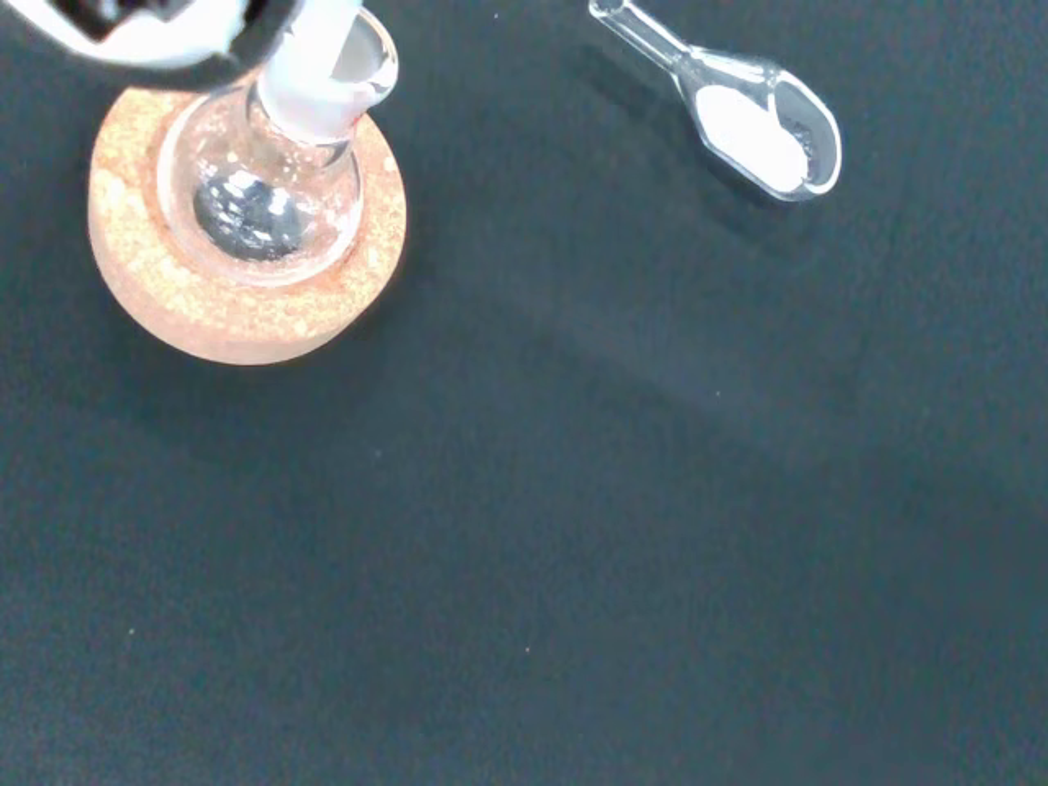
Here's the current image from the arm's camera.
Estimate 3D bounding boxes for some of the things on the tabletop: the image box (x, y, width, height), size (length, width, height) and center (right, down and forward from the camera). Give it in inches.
1. cork ring stand: [88, 90, 318, 275]; [3.0, 2.5, 1.2]; [-2.9, -1.6, 10.6] in

